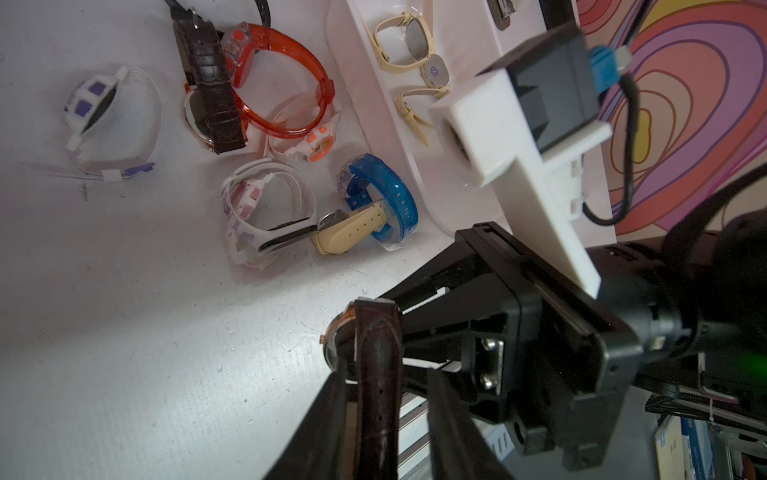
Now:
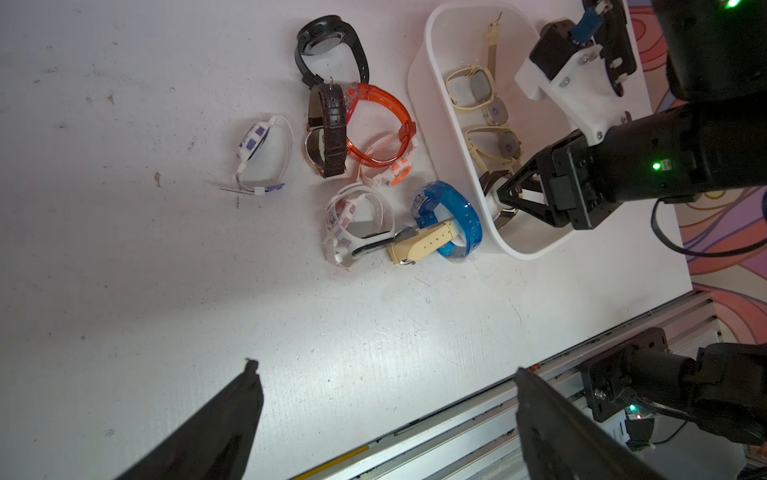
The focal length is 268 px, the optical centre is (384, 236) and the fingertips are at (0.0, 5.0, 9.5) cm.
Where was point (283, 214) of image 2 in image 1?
[161, 204]
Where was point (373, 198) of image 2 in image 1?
[288, 178]
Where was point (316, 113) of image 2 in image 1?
[186, 63]
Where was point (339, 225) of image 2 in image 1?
[237, 216]
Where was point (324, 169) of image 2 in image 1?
[213, 141]
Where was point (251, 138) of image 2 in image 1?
[81, 98]
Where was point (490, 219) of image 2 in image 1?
[426, 197]
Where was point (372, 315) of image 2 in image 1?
[297, 317]
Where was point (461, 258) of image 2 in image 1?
[397, 243]
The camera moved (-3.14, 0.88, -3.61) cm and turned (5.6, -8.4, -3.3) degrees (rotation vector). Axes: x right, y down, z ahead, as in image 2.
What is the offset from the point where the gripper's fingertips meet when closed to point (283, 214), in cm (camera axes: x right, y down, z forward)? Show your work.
Match in image 1: (161, 204)
Lens distortion: small
Without the rotation = (161, 204) rotated by (-5.6, 8.4, 3.3) degrees = (223, 222)
Disparity in x = 223 - 283 = -60 px
Pixels from centre = 223 - 384 = -161 px
Depth = (focal length · move right - pixels from centre · move ahead) / disparity = (268 · (-3.14) - (-161) · (-3.61)) / (-60) = (-841.52 - 581.21) / (-60) = -1422.73 / (-60) = 23.7 cm
Right of the camera = (x - centre x) · depth / focal length = (283 - 384) · 23.7 / 268 = -8.9 cm
Down from the camera = (y - centre y) · depth / focal length = (214 - 236) · 23.7 / 268 = -1.9 cm
From the fingertips = (right, down, depth) - fingertips = (-8.9, -1.9, 23.7) - (0.0, 5.0, 9.5) = (-8.9, -6.9, 14.2) cm
Is that point where the fingertips would close? no
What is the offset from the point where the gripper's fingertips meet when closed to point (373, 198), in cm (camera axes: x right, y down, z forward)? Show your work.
Match in image 1: (288, 178)
Lens distortion: small
Without the rotation = (288, 178) rotated by (-5.6, 8.4, 3.3) degrees = (334, 203)
Disparity in x = 334 - 373 = -39 px
Pixels from centre = 334 - 384 = -50 px
Depth = (focal length · move right - pixels from centre · move ahead) / disparity = (268 · (-3.14) - (-50) · (-3.61)) / (-39) = (-841.52 - 180.5) / (-39) = -1022.02 / (-39) = 26.2 cm
Right of the camera ≈ -1.0 cm
Down from the camera ≈ -3.4 cm
From the fingertips = (right, down, depth) - fingertips = (-1.0, -3.4, 26.2) - (0.0, 5.0, 9.5) = (-1.0, -8.4, 16.7) cm
Is that point where the fingertips would close? no
